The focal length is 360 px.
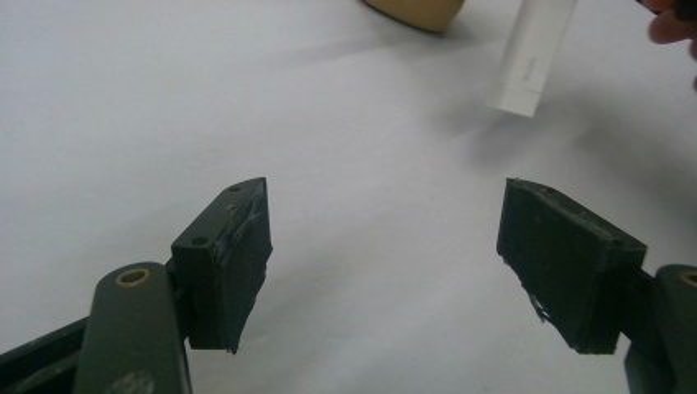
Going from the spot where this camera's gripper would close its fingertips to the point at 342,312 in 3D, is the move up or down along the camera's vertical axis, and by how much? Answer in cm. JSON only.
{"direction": "down", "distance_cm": 4.2}

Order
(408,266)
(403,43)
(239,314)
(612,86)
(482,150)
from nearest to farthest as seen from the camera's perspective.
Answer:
(239,314) < (408,266) < (482,150) < (403,43) < (612,86)

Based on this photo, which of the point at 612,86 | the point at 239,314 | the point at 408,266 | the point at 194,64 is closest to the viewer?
the point at 239,314

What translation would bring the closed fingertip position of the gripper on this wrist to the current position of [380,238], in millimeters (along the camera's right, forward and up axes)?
(4, 44, -16)

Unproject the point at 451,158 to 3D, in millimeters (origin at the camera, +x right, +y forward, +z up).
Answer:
(56, 193, 21)

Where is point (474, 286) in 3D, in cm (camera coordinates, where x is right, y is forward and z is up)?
(5.5, 15.5, -3.9)

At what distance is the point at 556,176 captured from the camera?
0.21 m

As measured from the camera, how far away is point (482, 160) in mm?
199

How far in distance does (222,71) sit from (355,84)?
0.238ft

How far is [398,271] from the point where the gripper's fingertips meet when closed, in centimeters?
4.9

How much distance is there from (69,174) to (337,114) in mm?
120

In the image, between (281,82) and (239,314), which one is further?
(281,82)

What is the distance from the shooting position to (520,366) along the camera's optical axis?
0.14 m

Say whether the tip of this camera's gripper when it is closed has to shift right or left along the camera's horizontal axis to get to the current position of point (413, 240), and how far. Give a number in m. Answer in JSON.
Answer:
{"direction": "right", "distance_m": 0.019}

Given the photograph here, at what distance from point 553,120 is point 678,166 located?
97 millimetres

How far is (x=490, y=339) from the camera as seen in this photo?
0.471ft

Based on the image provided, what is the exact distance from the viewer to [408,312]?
141 mm

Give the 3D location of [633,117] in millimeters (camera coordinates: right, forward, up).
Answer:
(215, 267, 60)

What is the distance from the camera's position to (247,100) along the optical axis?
0.583 ft

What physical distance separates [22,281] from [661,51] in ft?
1.65

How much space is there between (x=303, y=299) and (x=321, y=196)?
0.154 ft

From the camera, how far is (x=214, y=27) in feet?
0.66

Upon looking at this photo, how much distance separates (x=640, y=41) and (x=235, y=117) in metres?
0.40

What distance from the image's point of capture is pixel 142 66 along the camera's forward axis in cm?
17.2

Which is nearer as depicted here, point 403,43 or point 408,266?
point 408,266

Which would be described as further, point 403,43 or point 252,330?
point 403,43

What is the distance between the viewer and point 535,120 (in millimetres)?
231
